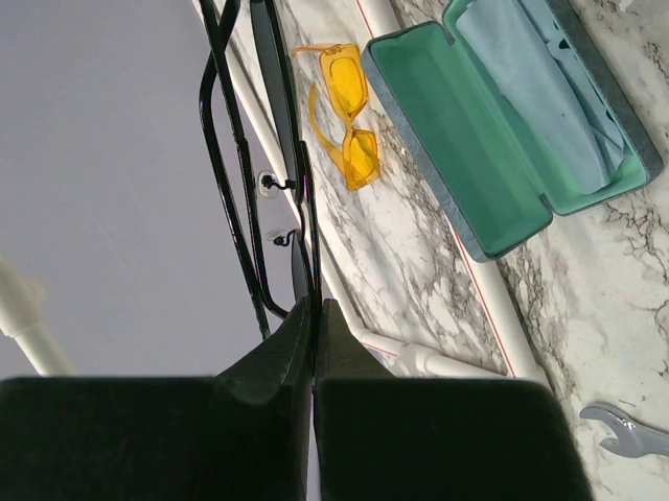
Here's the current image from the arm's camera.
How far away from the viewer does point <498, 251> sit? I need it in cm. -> 26.0 cm.
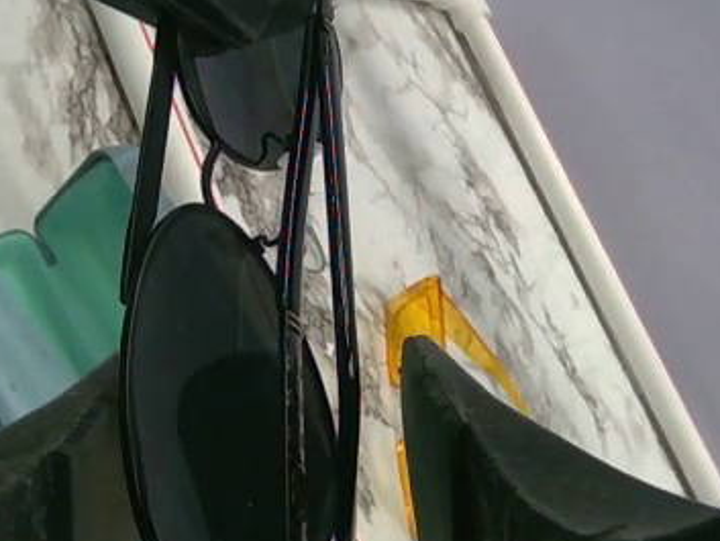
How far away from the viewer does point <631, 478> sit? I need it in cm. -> 8.3 cm.
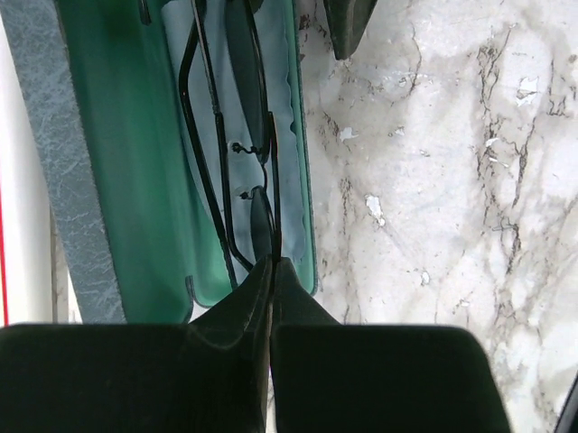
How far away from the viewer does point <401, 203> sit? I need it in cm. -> 19.4 cm.
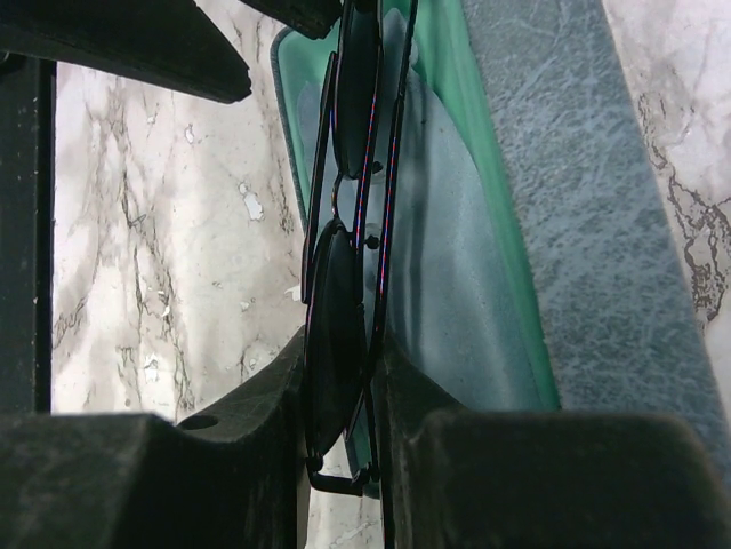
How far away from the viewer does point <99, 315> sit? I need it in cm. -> 23.5 cm.
